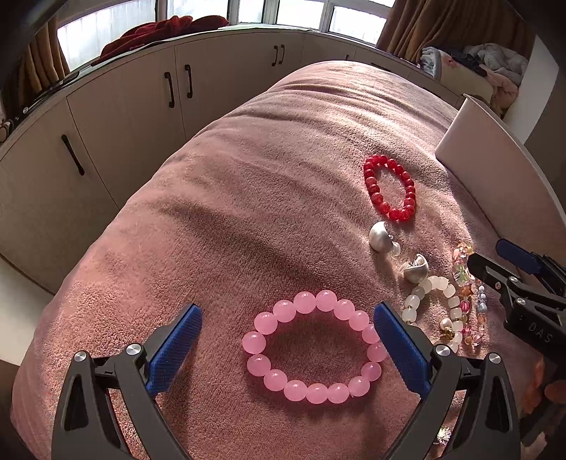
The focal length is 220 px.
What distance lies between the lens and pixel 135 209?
150mm

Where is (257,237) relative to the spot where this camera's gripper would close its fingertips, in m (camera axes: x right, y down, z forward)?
(-0.017, -0.039, 0.004)

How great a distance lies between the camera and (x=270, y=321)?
0.110m

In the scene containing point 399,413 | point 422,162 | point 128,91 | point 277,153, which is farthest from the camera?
point 128,91

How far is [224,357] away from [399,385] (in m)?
0.106

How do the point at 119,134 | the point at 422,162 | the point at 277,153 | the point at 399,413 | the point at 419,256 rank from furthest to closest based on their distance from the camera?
the point at 119,134
the point at 422,162
the point at 277,153
the point at 419,256
the point at 399,413

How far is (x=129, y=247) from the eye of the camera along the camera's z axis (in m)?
0.127

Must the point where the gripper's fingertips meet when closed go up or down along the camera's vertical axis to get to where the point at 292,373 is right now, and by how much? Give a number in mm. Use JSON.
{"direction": "down", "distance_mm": 34}

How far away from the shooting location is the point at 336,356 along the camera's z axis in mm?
108

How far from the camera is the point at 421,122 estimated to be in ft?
0.855

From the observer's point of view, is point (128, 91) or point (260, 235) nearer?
point (260, 235)

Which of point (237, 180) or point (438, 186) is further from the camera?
point (438, 186)

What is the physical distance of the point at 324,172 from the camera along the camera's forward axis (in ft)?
0.552

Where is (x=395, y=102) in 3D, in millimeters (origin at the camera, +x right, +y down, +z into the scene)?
(186, -241, 275)

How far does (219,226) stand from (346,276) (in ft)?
0.286

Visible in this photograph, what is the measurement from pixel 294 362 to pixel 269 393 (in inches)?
0.88

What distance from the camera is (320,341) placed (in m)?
0.111

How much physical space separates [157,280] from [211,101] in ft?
2.759

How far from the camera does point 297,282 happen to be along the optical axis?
12.5 centimetres

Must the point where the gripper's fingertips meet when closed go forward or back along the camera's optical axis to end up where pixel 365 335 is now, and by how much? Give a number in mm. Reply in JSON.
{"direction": "back", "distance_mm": 18}

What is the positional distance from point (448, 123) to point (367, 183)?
1.066 feet

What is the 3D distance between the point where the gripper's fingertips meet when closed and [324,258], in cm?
3.6

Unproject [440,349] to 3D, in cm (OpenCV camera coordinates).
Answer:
(6.1, 4.1, 6.2)

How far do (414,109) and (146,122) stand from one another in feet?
2.238

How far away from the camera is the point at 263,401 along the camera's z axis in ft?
0.300

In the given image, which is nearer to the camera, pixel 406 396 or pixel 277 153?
pixel 406 396

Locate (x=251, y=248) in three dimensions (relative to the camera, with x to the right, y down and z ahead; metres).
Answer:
(-0.021, 0.002, 0.132)
